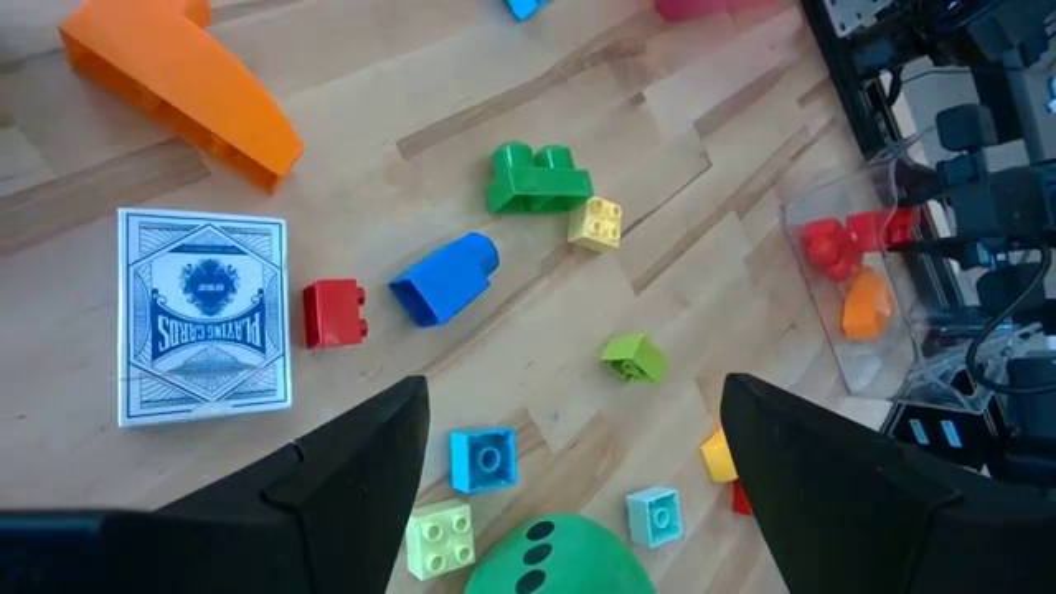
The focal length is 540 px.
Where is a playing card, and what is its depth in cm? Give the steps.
Position in the image: (203, 314)
Edge pixels: (204, 213), (204, 418)
Size in pixels = 418 - 213 = 205 px
True size ≈ 9.1 cm
Distance from the camera = focal length · true size / size in pixels = 540 · 9.1 / 205 = 24.0 cm
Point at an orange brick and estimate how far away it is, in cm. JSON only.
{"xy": [183, 83], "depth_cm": 22.8}
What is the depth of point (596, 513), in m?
0.364
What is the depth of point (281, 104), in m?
0.281
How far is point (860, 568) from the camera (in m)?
0.069
